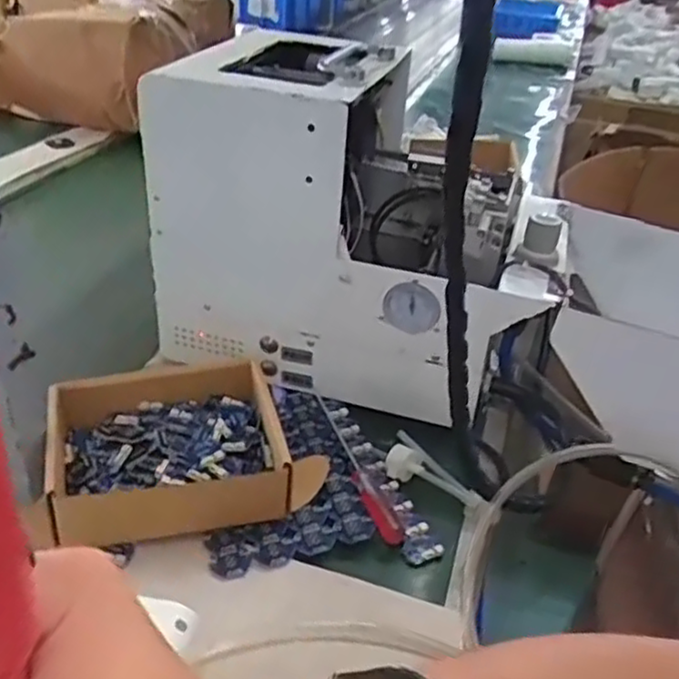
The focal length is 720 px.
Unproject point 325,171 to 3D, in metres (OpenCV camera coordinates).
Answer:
(-0.010, -0.123, 0.525)

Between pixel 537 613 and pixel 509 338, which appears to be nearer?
pixel 509 338

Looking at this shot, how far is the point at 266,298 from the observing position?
1.989ft

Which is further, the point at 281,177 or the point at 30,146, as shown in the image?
the point at 30,146

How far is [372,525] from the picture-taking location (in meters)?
0.524

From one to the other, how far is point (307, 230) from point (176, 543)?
0.251 meters

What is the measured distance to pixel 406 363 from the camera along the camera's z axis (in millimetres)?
599

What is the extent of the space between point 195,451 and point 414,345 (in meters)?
0.195

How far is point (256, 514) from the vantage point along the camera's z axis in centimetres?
51.7

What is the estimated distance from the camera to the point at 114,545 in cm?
49.2

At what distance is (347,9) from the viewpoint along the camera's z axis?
1954mm

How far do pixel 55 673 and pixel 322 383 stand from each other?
19.36 inches

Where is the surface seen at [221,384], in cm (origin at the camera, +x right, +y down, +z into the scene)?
(-9.8, 3.8, 59.6)

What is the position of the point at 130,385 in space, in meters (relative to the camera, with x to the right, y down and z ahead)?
(-0.171, 0.038, 0.586)

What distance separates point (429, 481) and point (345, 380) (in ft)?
0.381

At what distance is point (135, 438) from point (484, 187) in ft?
1.146

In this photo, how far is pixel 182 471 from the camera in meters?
0.523

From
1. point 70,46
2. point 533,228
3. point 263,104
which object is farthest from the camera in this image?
point 70,46

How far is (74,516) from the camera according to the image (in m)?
0.471

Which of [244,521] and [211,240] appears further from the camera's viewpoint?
[211,240]

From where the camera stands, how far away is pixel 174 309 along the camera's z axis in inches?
25.26

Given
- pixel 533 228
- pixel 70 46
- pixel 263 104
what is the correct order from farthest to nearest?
1. pixel 70 46
2. pixel 533 228
3. pixel 263 104

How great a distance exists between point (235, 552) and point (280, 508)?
4.4 centimetres
